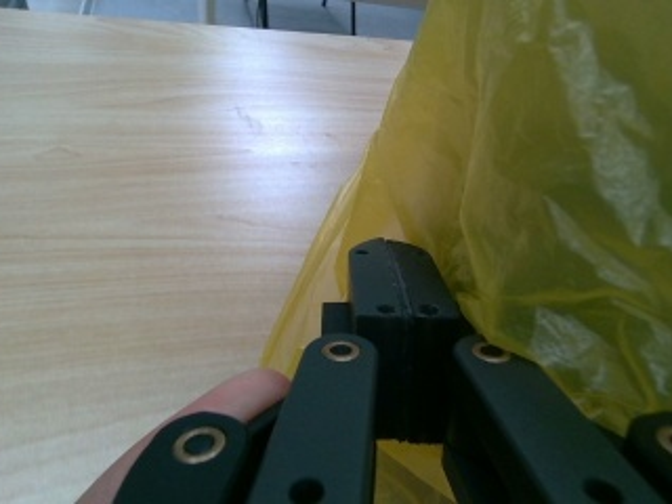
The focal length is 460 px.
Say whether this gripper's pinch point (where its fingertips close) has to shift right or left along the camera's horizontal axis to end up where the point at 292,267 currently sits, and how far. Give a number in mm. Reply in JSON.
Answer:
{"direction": "left", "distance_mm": 33}

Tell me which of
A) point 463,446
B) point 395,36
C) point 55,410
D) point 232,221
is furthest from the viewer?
point 395,36

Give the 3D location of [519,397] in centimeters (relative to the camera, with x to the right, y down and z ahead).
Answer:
(2.5, 2.0, 6.0)

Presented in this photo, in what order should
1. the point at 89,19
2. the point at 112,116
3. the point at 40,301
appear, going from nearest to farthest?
1. the point at 40,301
2. the point at 112,116
3. the point at 89,19

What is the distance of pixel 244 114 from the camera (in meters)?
0.309

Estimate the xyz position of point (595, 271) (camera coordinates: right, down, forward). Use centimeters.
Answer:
(4.3, 0.3, 7.3)

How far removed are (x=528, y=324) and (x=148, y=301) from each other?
6.38 inches

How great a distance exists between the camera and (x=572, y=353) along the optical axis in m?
0.073

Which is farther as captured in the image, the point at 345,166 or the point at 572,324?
the point at 345,166

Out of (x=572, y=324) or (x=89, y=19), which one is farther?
(x=89, y=19)

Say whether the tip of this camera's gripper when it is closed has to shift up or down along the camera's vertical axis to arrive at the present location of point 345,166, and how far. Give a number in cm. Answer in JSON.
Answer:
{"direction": "up", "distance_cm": 6.1}

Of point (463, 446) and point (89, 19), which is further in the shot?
point (89, 19)

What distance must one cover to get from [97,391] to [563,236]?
16.1 centimetres

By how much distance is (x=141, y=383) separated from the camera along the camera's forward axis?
169 millimetres

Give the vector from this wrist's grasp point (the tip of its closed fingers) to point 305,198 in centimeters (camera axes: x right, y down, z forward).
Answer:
(-2.9, -3.8, 14.5)

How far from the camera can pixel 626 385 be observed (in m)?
0.072

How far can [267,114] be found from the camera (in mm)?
315

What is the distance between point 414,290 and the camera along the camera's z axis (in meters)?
0.087

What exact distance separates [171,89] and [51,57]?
0.278ft

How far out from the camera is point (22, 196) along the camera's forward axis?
222 millimetres

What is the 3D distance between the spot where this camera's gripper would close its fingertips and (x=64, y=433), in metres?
0.122

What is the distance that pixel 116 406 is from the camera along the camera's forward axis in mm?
162

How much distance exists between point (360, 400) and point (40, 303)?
0.174 m

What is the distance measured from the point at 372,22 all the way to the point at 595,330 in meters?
2.495

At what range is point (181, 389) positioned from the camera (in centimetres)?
17.0

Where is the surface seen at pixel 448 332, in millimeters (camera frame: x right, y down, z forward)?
(19, 14, 78)

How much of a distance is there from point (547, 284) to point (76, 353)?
0.167m
